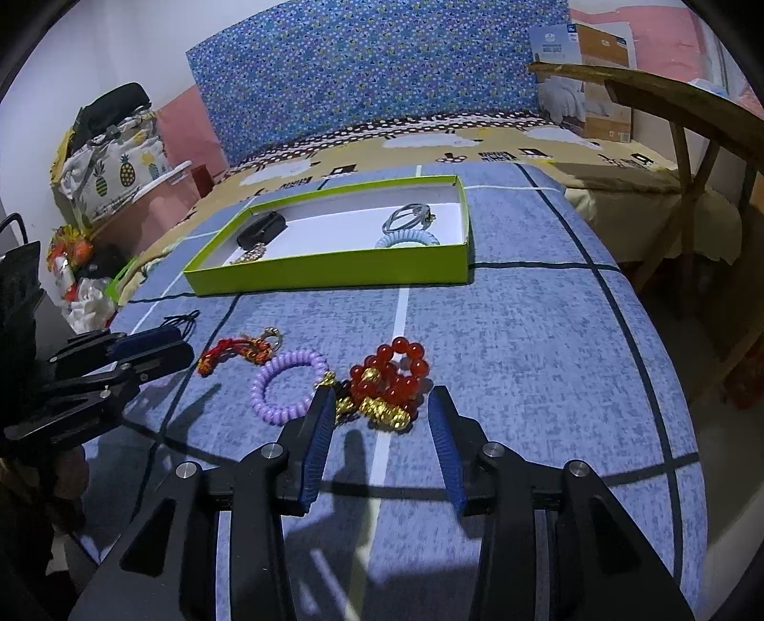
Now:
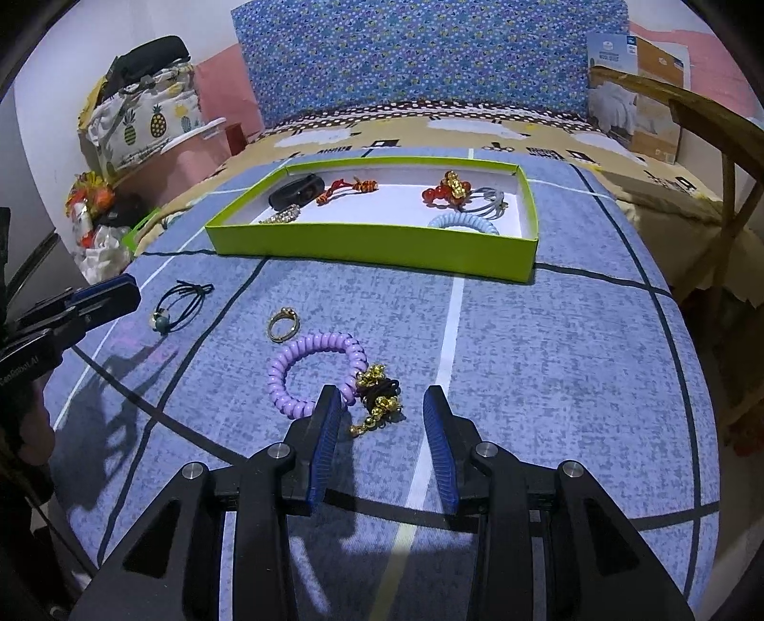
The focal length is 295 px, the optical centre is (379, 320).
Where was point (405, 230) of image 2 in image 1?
[351, 255]
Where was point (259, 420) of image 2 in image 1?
[245, 429]
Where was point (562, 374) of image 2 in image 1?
[500, 356]
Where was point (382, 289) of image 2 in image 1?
[338, 308]
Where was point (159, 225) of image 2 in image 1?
[139, 273]
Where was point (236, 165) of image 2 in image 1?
[206, 207]
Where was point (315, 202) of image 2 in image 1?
[278, 238]
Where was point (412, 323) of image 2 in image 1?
[365, 332]
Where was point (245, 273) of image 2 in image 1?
[222, 309]
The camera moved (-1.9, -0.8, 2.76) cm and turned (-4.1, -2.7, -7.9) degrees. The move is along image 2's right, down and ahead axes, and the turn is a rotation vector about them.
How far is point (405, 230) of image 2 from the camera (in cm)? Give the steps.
In image 1: (351, 255)
Lens distortion: small
Without the rotation = (351, 255) rotated by (4.1, 2.7, 7.9) degrees = (375, 230)
Shift in x = 375 - 405 = -30 px
Pixels from centre = 375 - 379 = -4 px
Depth = (focal length * move right - pixels from centre * move ahead) / shift = (295 * (-1.9) - (-4) * 2.76) / (-30) = (-560.5 - (-11.04)) / (-30) = -549.46 / (-30) = 18.3 cm
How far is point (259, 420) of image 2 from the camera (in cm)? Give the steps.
In image 1: (245, 429)
Lens distortion: too large to triangulate
Estimated depth ~ 13.3 cm
